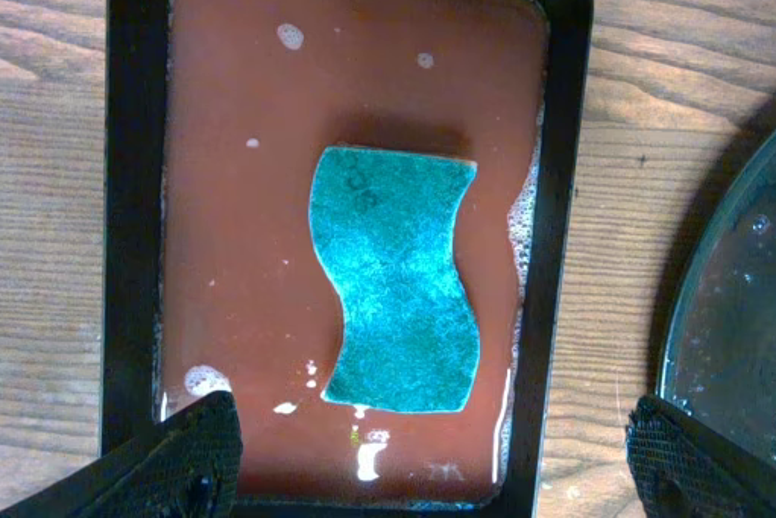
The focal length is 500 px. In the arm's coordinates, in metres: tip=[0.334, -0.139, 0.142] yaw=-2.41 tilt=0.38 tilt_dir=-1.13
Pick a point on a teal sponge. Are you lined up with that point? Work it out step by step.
Teal sponge: pixel (398, 281)
Where the gripper would land: (400, 298)
Offset right in the picture ≈ -0.001 m
Offset up in the picture ≈ 0.006 m
Picture right, in the arm's axes = (cos(yaw), sin(yaw)) = (cos(-2.41), sin(-2.41)) = (-0.744, -0.668)
Picture up, in the arm's axes = (-sin(yaw), cos(yaw)) = (0.668, -0.744)
Move = offset right · picture right + offset up · picture up = -0.001 · (-0.744, -0.668) + 0.006 · (0.668, -0.744) = (0.005, -0.004) m
Target = tip + move = (0.334, -0.139) + (0.005, -0.004) = (0.339, -0.143) m
Length of the move = √(0.005² + (-0.004)²) = 0.006 m
Lined up (within 0.02 m)? 0.006 < 0.02, so yes
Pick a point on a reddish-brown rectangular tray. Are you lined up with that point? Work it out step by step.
Reddish-brown rectangular tray: pixel (234, 199)
Where the gripper would land: (400, 298)
Offset right in the picture ≈ -0.077 m
Offset up in the picture ≈ 0.042 m
Picture right, in the arm's axes = (cos(yaw), sin(yaw)) = (cos(-2.41), sin(-2.41)) = (-0.744, -0.668)
Picture up, in the arm's axes = (-sin(yaw), cos(yaw)) = (0.668, -0.744)
Move = offset right · picture right + offset up · picture up = -0.077 · (-0.744, -0.668) + 0.042 · (0.668, -0.744) = (0.085, 0.020) m
Target = tip + move = (0.334, -0.139) + (0.085, 0.020) = (0.419, -0.119) m
Length of the move = √(0.085² + 0.020²) = 0.087 m
Lined up (within 0.02 m)? 0.087 ≥ 0.02, so no
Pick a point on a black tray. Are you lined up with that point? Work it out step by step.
Black tray: pixel (246, 260)
Where the gripper would land: (400, 298)
Offset right in the picture ≈ -0.072 m
Offset up in the picture ≈ 0.013 m
Picture right, in the arm's axes = (cos(yaw), sin(yaw)) = (cos(-2.41), sin(-2.41)) = (-0.744, -0.668)
Picture up, in the arm's axes = (-sin(yaw), cos(yaw)) = (0.668, -0.744)
Move = offset right · picture right + offset up · picture up = -0.072 · (-0.744, -0.668) + 0.013 · (0.668, -0.744) = (0.062, 0.038) m
Target = tip + move = (0.334, -0.139) + (0.062, 0.038) = (0.396, -0.101) m
Length of the move = √(0.062² + 0.038²) = 0.073 m
Lined up (within 0.02 m)? 0.073 ≥ 0.02, so no
